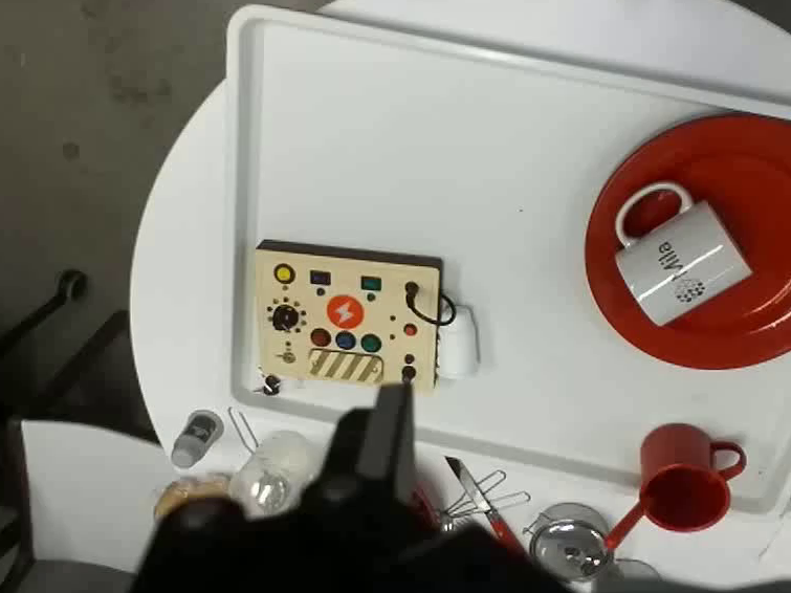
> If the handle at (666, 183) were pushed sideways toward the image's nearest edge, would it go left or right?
Right.
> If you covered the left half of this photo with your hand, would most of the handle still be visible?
Yes.
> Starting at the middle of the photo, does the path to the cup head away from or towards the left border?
Away from.
